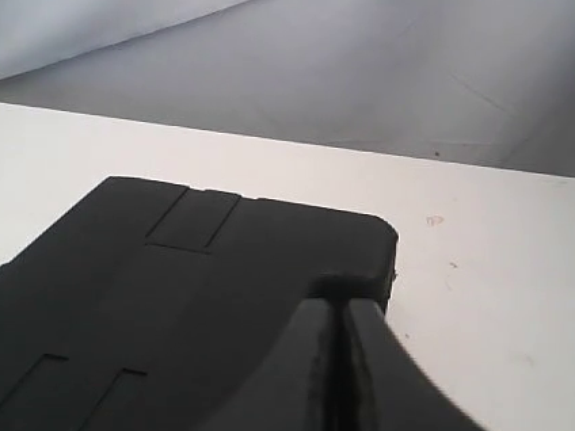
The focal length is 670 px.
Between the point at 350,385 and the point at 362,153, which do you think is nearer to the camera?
the point at 350,385

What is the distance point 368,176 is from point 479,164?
0.399 m

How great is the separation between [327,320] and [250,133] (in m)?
0.946

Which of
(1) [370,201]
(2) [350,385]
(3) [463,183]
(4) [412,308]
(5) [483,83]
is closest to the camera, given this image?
(2) [350,385]

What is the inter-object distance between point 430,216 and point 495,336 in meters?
0.165

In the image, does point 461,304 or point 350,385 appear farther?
point 461,304

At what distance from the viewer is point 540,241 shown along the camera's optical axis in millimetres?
572

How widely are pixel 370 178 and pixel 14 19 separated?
64.0cm

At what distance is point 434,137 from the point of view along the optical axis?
991 millimetres

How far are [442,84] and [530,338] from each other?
0.568 metres

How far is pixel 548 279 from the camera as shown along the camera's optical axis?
1.708 ft

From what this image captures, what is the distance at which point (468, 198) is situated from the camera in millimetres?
635

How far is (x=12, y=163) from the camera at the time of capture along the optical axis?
2.081 ft

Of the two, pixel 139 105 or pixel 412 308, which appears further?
pixel 139 105

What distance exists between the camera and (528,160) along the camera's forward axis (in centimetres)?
98.3

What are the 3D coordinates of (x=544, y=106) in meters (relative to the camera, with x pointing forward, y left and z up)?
(0.940, -0.369, 0.157)

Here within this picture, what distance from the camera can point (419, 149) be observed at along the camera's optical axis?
1004 millimetres

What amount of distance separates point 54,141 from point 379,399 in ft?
2.156

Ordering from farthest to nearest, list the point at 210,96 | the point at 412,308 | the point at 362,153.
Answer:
the point at 210,96 → the point at 362,153 → the point at 412,308

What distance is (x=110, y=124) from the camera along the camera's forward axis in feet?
2.400

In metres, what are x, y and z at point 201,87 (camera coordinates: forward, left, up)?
(1.014, 0.129, 0.194)

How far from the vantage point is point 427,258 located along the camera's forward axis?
53.8 centimetres

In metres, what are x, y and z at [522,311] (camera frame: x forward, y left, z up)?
(0.484, -0.172, -0.070)
